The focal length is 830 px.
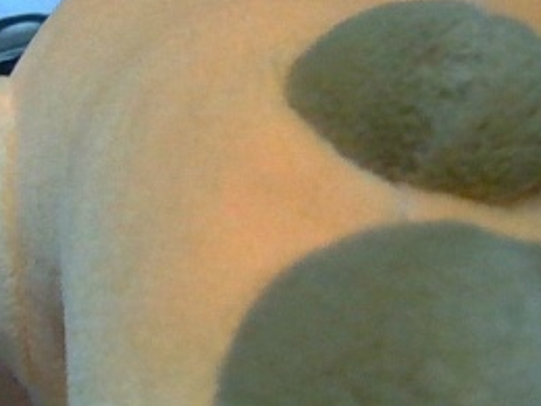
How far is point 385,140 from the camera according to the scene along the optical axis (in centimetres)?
7.3

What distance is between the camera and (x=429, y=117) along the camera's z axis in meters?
0.072

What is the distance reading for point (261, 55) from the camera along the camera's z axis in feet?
0.264

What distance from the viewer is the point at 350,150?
0.245 feet

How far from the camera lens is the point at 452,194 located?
73mm

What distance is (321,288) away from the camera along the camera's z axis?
2.68 inches

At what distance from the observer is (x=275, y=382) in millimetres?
66

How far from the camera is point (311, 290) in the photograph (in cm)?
6.9

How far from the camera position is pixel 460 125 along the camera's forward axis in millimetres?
71
